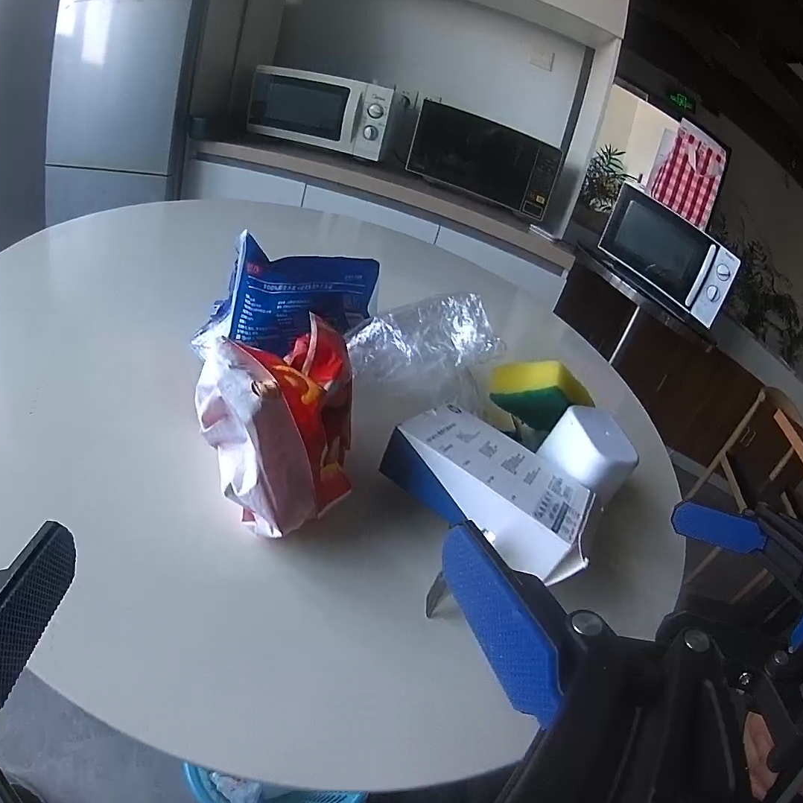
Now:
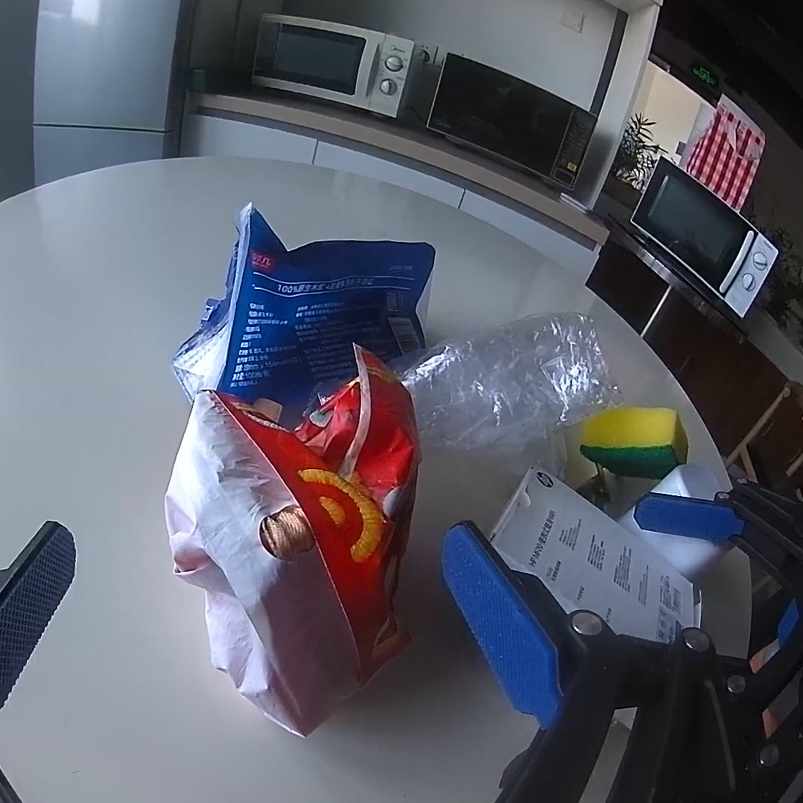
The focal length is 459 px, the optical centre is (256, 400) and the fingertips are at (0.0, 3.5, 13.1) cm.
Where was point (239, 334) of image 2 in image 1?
[238, 317]
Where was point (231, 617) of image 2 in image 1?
[234, 451]
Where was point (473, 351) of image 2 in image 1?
[393, 321]
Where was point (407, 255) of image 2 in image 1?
[358, 267]
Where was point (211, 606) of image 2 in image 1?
[215, 453]
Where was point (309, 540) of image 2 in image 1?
[278, 392]
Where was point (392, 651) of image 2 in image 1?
[337, 486]
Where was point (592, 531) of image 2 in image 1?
[488, 438]
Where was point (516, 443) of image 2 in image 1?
[433, 385]
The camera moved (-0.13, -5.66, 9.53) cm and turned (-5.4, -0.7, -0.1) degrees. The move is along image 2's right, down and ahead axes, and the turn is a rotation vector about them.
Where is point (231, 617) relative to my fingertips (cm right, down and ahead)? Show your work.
Same point in image 1: (234, 451)
Lens distortion: too large to triangulate
Estimated depth ≈ 11.2 cm
Right of the camera ≈ -0.7 cm
Down from the camera ≈ 5.8 cm
Offset = (right, down, depth) - fingertips = (-0.7, 5.8, 11.2) - (0.0, 3.5, 13.1) = (-0.7, 2.3, -1.9) cm
Between the fingers? maybe
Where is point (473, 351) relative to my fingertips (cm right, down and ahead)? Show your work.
Same point in image 1: (393, 321)
Lens distortion: large, but it has little effect on this depth
Without the rotation = (393, 321) rotated by (5.4, 0.7, 0.1) degrees = (402, 275)
Shift in y = 275 - 351 = -76 px
Pixels from centre = 275 - 400 = -125 px
Depth = (focal length · move down - pixels from centre · move ahead) / shift = (459 · (-5.66) - (-125) · 9.53) / (-76) = (-2597.94 - (-1191.25)) / (-76) = -1406.69 / (-76) = 18.5 cm
Right of the camera ≈ 9.5 cm
Down from the camera ≈ -2.1 cm
Offset = (right, down, depth) - fingertips = (9.5, -2.1, 18.5) - (0.0, 3.5, 13.1) = (9.5, -5.6, 5.4) cm
Between the fingers? no
